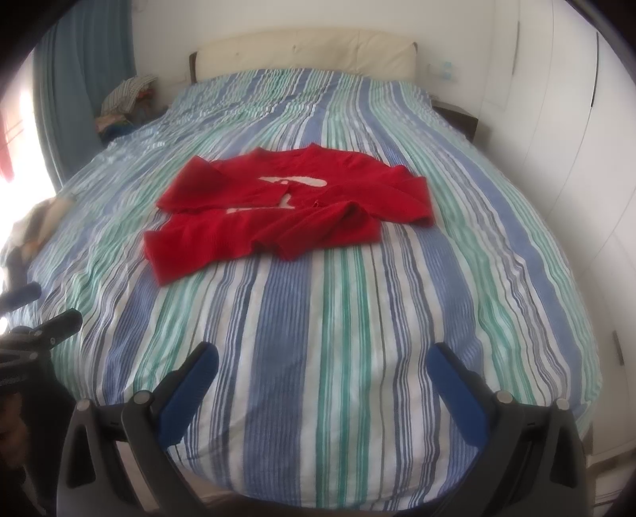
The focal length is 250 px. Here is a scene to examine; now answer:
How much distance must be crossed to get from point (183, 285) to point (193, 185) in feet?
0.70

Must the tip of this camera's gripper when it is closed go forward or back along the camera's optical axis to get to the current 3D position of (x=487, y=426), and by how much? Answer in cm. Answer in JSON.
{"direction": "back", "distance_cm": 7.8}

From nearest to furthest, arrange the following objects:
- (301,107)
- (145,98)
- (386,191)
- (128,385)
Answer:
(128,385), (386,191), (301,107), (145,98)

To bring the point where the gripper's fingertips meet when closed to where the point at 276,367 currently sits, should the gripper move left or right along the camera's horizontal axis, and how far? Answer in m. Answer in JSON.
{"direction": "left", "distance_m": 0.043}

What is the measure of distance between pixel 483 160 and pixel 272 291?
2.171 feet

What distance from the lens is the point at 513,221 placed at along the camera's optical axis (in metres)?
0.35

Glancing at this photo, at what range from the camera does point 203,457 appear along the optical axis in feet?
0.51

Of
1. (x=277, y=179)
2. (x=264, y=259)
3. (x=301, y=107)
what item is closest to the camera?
(x=264, y=259)

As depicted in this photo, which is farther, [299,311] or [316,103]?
[316,103]

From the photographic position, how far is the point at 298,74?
3.861 ft

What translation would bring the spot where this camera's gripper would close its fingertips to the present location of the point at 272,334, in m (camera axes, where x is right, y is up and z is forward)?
(-0.048, -0.024, 0.107)

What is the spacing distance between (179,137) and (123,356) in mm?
859

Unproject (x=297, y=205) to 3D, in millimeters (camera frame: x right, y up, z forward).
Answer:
(-36, 108, 375)

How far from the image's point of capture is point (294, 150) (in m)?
0.51

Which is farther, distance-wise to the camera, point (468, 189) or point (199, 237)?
point (468, 189)

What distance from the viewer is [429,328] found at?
23.7 cm

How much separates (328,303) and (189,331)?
0.513ft

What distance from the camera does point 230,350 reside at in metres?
0.23

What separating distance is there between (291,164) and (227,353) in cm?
39.2

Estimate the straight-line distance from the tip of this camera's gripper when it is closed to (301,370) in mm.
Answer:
105

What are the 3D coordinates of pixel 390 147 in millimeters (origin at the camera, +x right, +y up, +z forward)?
(174, 314, 538)

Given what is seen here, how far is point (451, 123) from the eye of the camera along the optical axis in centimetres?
124.6

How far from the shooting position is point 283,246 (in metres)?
0.29

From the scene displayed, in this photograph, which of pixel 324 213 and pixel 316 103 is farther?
pixel 316 103

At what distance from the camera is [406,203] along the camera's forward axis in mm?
361

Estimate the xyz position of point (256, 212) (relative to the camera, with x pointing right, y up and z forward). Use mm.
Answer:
(-89, 84, 326)

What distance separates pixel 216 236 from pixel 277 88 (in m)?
1.34
